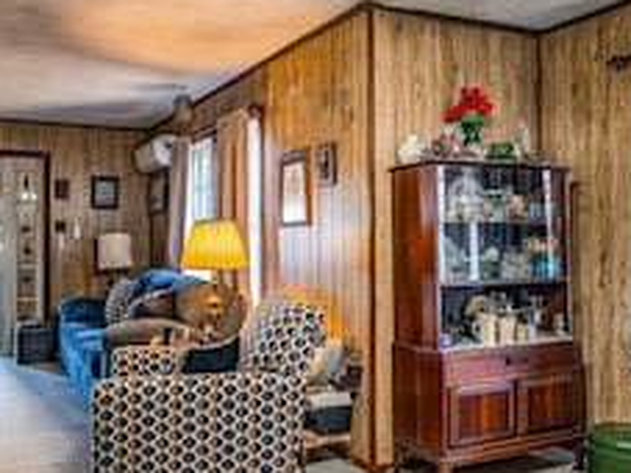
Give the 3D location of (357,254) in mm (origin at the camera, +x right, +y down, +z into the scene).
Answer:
(198, 121, 3952)

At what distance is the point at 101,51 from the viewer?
4.58 meters

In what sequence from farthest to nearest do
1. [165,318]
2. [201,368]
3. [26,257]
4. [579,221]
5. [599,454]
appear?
[26,257]
[165,318]
[579,221]
[599,454]
[201,368]

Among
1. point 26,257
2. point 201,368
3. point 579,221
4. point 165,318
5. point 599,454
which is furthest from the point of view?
point 26,257

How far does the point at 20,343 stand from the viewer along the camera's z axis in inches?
258

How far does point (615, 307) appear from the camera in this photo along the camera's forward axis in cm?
405

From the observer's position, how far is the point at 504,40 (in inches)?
175

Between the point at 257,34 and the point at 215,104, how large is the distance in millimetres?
1551

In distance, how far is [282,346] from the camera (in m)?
3.08

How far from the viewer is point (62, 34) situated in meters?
4.21

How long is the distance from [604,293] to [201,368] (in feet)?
7.99

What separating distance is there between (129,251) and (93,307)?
2.87ft

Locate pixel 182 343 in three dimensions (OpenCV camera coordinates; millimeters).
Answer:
(-941, 740, 4455)

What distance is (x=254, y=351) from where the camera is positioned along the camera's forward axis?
3154 mm

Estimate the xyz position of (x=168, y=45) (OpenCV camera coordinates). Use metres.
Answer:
(-1.03, -1.26, 4.52)

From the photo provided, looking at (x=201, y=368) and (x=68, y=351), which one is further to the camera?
(x=68, y=351)

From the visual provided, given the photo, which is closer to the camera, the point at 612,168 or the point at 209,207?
the point at 612,168

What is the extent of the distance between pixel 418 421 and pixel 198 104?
373 centimetres

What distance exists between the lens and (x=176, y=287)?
5.47 meters

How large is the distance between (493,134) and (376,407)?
1.81 metres

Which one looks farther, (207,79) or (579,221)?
(207,79)

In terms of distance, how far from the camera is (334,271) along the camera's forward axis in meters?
4.18

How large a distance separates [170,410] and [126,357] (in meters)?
1.07
